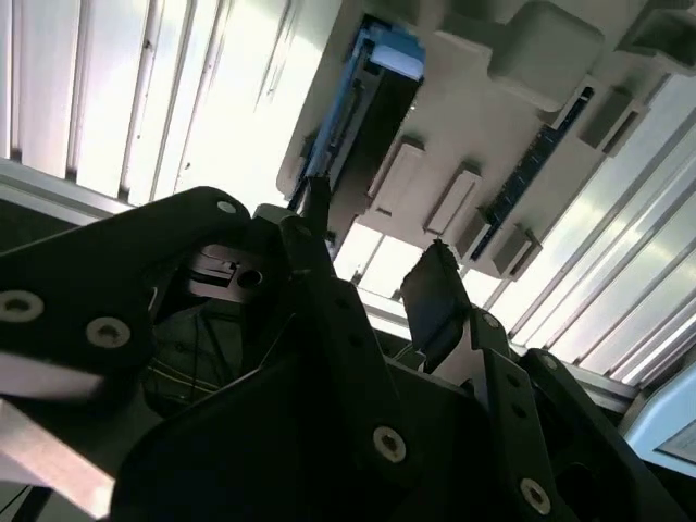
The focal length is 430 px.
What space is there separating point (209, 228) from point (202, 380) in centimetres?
152.0

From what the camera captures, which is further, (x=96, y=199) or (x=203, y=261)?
(x=96, y=199)

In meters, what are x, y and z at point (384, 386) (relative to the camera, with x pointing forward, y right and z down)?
(0.073, 0.007, 0.022)

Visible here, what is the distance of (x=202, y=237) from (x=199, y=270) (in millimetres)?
11

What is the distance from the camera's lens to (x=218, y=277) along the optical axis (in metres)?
0.103

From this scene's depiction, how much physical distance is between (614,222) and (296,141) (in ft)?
0.847

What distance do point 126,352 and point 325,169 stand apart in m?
0.113

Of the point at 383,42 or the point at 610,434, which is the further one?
the point at 383,42

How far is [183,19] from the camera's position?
0.271m

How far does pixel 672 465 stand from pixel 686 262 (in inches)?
9.49

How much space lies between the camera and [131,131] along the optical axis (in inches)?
12.20

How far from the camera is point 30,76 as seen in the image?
28.9cm

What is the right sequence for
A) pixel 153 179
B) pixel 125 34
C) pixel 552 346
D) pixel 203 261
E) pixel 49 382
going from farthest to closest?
pixel 552 346 > pixel 153 179 > pixel 125 34 > pixel 203 261 > pixel 49 382

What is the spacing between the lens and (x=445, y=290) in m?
0.132

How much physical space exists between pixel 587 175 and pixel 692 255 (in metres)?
0.127

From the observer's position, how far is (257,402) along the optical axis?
0.070 metres

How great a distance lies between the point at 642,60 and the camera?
26.9 cm

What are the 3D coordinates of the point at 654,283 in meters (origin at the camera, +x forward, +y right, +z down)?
(0.371, 0.268, 0.021)

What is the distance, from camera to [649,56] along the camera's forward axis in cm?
24.4

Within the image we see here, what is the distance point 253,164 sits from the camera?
0.322m

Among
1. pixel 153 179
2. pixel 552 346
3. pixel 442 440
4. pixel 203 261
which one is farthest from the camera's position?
pixel 552 346

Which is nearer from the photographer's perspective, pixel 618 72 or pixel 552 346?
pixel 618 72

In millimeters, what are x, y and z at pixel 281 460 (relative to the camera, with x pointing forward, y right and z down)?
(64, -10, 30)
